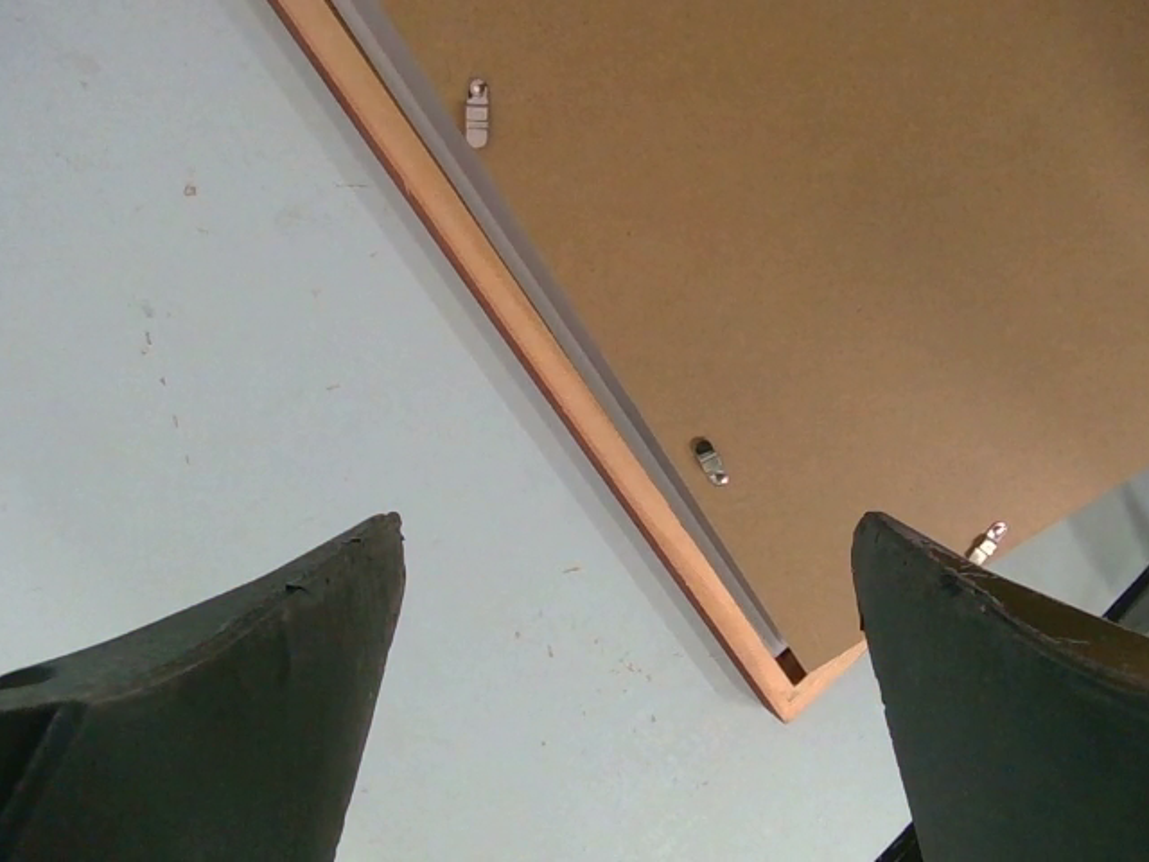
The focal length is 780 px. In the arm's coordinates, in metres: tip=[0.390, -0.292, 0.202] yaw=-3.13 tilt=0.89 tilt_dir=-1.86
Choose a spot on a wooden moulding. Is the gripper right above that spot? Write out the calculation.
Wooden moulding: at (783, 686)
Where the gripper would land: (477, 462)
Offset right in the image ≈ 0.141 m
Offset up in the image ≈ -0.111 m
Image right, in the arm's axes = (cos(yaw), sin(yaw)) = (cos(-3.13), sin(-3.13)) = (-1.000, -0.012)
Image up, in the arm's axes = (-sin(yaw), cos(yaw)) = (0.012, -1.000)
Move = offset right × image right + offset up × image up = 0.141 × (-1.000, -0.012) + (-0.111) × (0.012, -1.000) = (-0.142, 0.109) m
Goal = tip + move = (0.390, -0.292) + (-0.142, 0.109) = (0.248, -0.183) m
Length of the move = √((-0.142)² + 0.109²) = 0.179 m
Lined up (within 0.02 m)? 0.179 ≥ 0.02, so no
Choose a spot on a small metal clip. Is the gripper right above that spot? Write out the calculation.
Small metal clip: at (478, 99)
Where the gripper would land: (477, 462)
Offset right in the image ≈ -0.003 m
Offset up in the image ≈ 0.140 m
Image right, in the arm's axes = (cos(yaw), sin(yaw)) = (cos(-3.13), sin(-3.13)) = (-1.000, -0.012)
Image up, in the arm's axes = (-sin(yaw), cos(yaw)) = (0.012, -1.000)
Move = offset right × image right + offset up × image up = -0.003 × (-1.000, -0.012) + 0.140 × (0.012, -1.000) = (0.005, -0.140) m
Goal = tip + move = (0.390, -0.292) + (0.005, -0.140) = (0.395, -0.432) m
Length of the move = √(0.005² + (-0.140)²) = 0.140 m
Lined up (within 0.02 m)? 0.140 ≥ 0.02, so no
